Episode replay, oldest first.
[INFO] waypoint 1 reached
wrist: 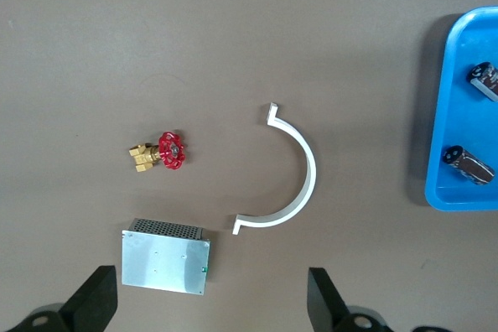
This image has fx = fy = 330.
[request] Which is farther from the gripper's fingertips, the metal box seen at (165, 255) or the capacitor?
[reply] capacitor
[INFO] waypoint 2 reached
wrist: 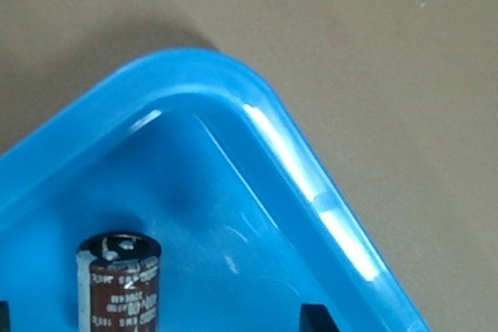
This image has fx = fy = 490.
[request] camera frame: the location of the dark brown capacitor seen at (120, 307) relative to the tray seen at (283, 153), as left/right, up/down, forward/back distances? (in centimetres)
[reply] 5.4 left, 5.2 down, 0.5 forward
